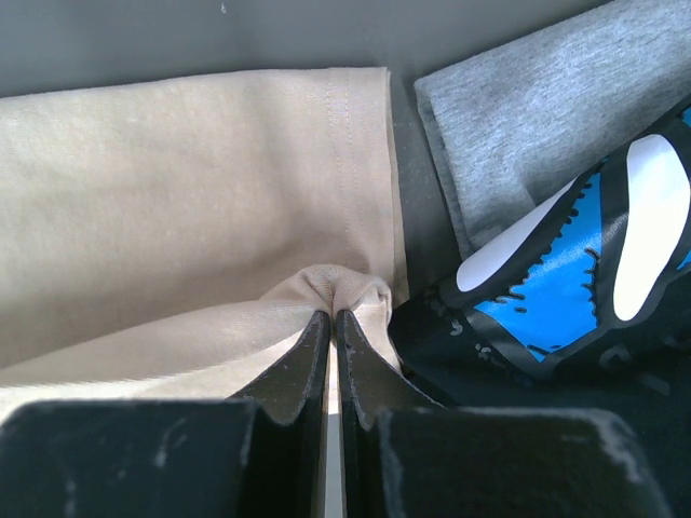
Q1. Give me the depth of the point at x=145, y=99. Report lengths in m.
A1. 0.170 meters.

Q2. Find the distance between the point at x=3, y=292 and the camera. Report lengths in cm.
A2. 19.6 centimeters.

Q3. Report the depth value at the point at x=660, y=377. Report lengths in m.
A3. 0.178 meters.

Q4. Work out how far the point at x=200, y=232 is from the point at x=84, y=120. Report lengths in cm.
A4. 6.3 centimeters.

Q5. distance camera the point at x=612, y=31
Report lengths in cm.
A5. 15.1 centimeters.

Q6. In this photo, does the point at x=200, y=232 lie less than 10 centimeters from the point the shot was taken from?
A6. No.

